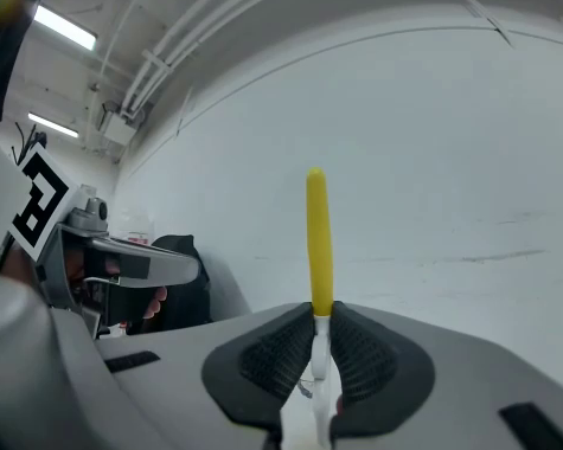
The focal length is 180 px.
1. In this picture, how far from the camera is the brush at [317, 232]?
9.6cm
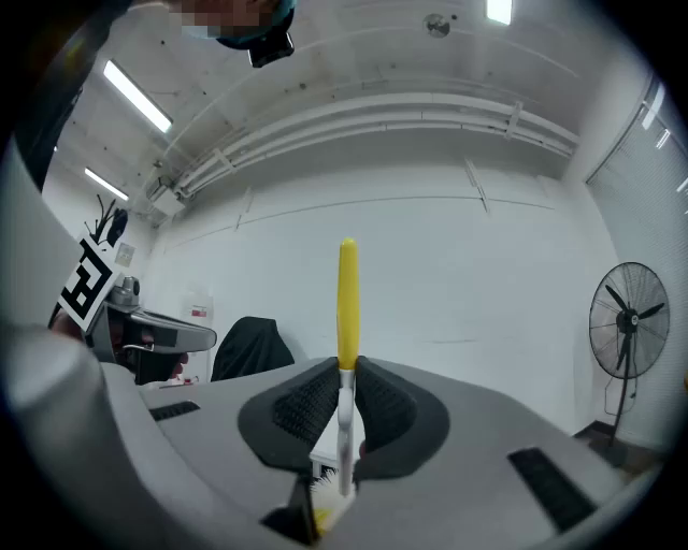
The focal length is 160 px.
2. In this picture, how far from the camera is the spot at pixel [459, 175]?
122.6cm
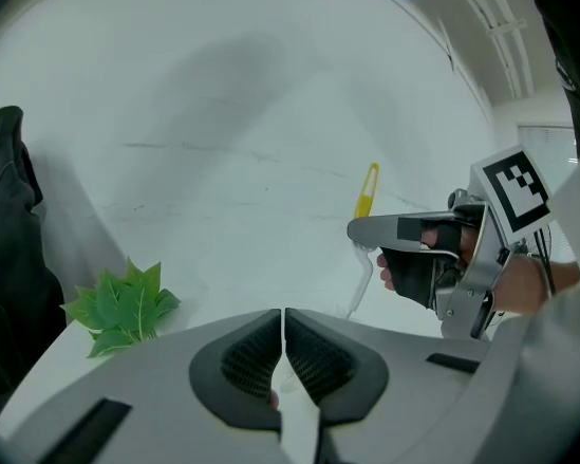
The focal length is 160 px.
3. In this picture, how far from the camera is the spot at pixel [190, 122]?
25.8cm
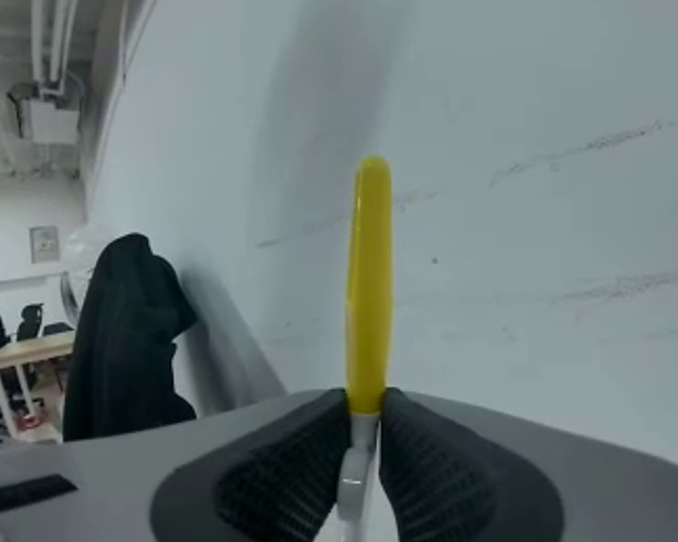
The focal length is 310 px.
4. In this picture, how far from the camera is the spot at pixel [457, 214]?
27.7cm
